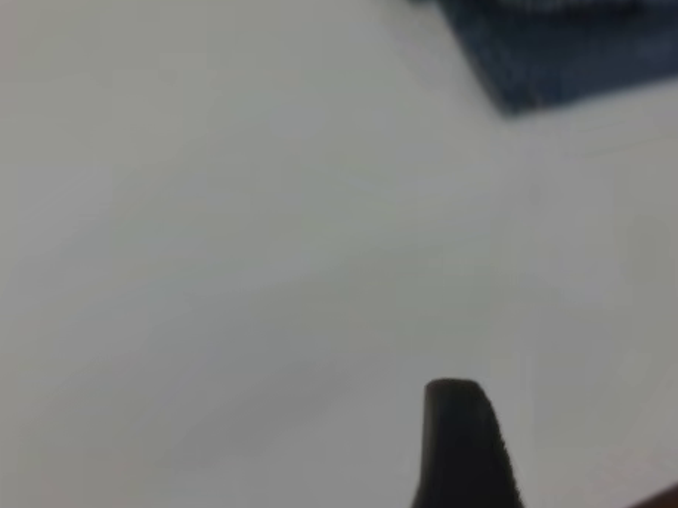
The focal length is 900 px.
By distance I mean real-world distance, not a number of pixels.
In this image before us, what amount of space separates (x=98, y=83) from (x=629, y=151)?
306 mm

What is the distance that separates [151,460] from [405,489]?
122 millimetres

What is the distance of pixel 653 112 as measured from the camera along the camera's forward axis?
1.675 ft

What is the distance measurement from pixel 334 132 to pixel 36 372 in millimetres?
207

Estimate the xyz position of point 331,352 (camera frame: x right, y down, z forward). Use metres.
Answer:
(-0.004, 0.050, 0.457)

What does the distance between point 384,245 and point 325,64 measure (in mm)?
124

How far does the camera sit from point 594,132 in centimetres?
50.7

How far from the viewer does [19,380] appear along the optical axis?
0.456 m

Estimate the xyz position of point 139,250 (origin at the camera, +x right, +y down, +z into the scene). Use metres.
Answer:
(-0.107, -0.002, 0.484)

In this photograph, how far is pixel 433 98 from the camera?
52.1 centimetres

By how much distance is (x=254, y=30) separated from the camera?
547 mm

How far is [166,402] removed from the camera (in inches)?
17.63

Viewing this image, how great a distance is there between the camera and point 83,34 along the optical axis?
550mm

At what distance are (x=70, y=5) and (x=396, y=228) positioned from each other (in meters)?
0.255

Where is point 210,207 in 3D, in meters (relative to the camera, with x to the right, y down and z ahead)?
(-0.071, -0.026, 0.494)

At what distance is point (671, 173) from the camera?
0.495 metres

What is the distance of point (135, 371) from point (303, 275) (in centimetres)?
9.9

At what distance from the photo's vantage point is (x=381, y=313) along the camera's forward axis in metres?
0.466
